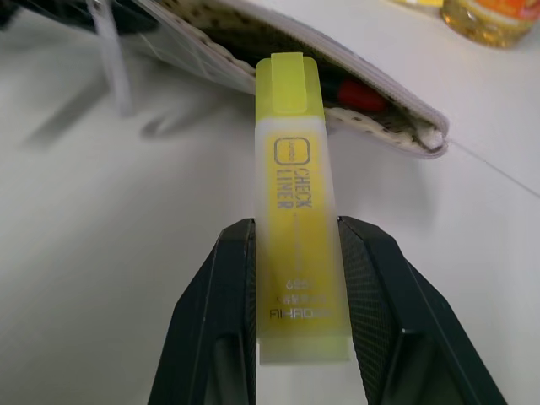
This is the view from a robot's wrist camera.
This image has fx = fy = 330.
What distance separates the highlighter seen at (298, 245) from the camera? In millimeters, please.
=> 89 millimeters
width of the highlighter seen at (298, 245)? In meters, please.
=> 0.022 meters
